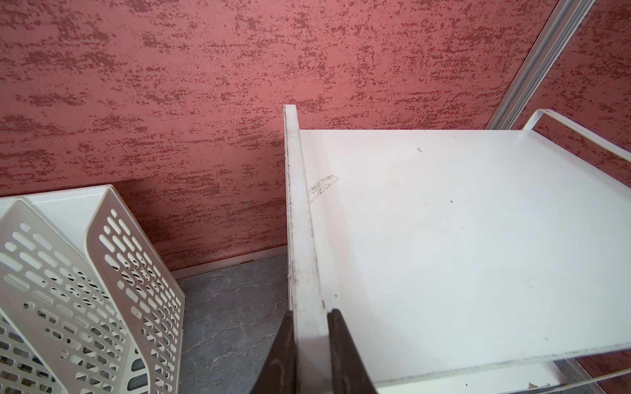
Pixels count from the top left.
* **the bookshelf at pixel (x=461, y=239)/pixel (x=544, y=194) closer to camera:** the bookshelf at pixel (x=461, y=239)
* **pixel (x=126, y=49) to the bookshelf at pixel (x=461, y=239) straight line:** 37 centimeters
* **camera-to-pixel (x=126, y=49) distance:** 25 centimeters
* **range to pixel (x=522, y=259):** 14 centimeters
